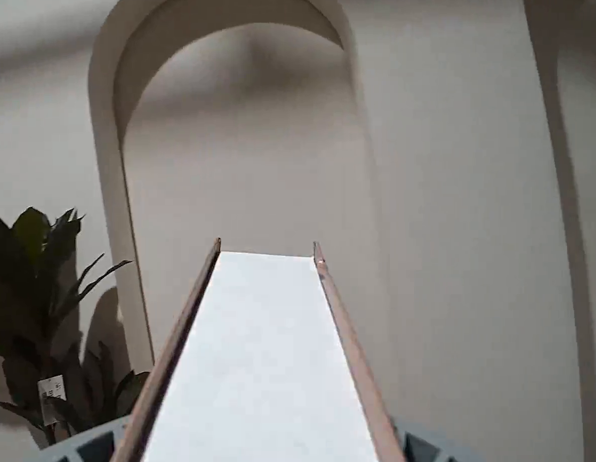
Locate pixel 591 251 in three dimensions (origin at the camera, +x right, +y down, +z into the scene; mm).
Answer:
(946, 55, 1541)

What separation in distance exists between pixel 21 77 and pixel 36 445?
115.6cm

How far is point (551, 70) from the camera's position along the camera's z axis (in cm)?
156.9

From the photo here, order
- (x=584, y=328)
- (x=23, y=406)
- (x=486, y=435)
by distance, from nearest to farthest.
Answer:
(x=23, y=406) → (x=486, y=435) → (x=584, y=328)

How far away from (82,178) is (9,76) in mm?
413

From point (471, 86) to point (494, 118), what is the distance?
0.360 feet

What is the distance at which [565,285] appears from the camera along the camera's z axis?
1.351 meters

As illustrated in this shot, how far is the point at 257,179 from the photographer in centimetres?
158.2

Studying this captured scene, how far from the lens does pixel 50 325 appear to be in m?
1.251

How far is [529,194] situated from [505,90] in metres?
0.297

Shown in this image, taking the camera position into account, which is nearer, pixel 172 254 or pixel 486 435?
pixel 486 435

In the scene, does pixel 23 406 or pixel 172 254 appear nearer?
pixel 23 406

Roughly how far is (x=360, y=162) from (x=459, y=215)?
36.0 centimetres

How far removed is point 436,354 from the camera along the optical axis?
1361 millimetres

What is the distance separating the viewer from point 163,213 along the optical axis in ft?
5.235

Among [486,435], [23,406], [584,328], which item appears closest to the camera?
[23,406]

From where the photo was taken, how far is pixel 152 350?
5.202ft

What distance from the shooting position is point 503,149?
1372mm

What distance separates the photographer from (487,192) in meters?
1.370

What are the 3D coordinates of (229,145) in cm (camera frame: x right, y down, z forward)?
(-21.9, -28.3, 159.0)

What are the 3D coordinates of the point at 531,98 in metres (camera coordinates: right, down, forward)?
(0.656, -0.375, 1.372)

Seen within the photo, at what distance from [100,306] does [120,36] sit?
864 mm

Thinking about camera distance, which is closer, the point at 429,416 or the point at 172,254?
the point at 429,416
